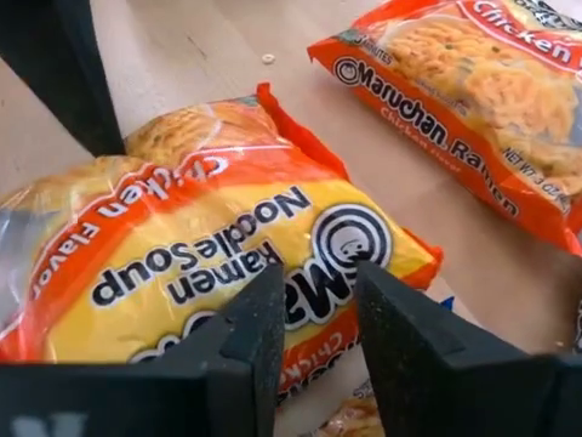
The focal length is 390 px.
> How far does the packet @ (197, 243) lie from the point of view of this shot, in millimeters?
94 millimeters
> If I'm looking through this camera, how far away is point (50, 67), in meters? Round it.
0.12 meters
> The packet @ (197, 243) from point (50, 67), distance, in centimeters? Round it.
8 centimeters
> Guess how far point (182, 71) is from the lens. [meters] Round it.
0.20 meters
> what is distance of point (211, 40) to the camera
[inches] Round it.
9 inches
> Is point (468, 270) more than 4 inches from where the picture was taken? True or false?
True
